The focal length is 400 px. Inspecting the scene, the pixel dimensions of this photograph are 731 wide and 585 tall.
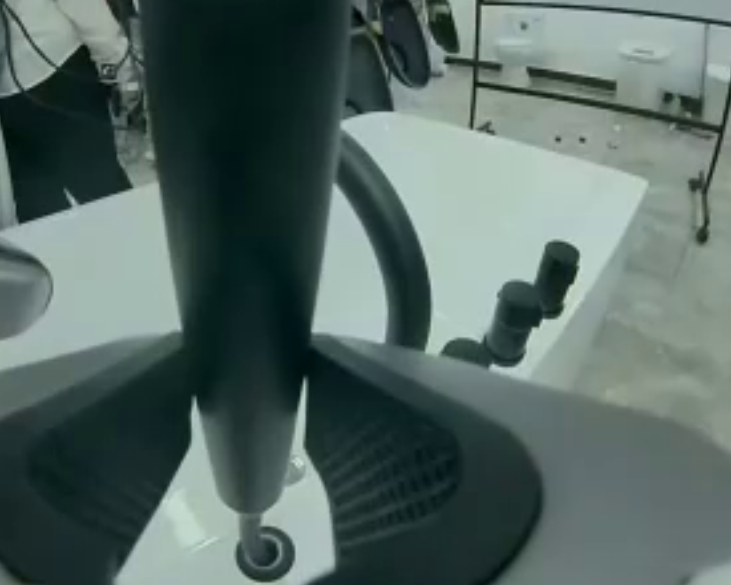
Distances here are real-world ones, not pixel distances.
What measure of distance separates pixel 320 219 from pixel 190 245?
26mm

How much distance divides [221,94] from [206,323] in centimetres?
5.6

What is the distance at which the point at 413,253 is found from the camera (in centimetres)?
20.2

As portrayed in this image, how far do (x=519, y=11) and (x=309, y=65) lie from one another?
3.990m

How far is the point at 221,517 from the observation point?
331 mm

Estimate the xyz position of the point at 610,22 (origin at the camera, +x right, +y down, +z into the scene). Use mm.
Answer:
(2070, -1880, 2602)

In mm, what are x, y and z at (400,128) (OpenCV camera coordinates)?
(102, -408, 991)

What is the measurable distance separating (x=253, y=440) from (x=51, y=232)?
0.694 meters

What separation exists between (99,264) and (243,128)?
0.614 metres

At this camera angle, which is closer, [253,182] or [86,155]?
[253,182]

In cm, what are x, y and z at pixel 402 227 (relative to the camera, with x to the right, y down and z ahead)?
(1.8, -3.0, 19.7)

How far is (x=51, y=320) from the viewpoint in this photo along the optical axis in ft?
1.458

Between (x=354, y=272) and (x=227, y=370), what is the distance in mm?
474

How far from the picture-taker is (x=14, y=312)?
100mm

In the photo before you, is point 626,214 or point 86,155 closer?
point 626,214

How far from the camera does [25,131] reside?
2.120 feet

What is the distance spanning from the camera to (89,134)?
0.774m

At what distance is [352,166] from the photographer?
0.635ft

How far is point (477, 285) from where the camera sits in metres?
0.550

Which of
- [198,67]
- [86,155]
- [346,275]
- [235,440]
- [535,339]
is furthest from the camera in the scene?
[86,155]

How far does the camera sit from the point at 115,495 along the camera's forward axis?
81 millimetres

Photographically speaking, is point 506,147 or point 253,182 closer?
point 253,182

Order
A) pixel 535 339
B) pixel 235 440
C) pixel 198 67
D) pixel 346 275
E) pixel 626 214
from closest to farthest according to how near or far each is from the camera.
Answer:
pixel 198 67
pixel 235 440
pixel 535 339
pixel 346 275
pixel 626 214
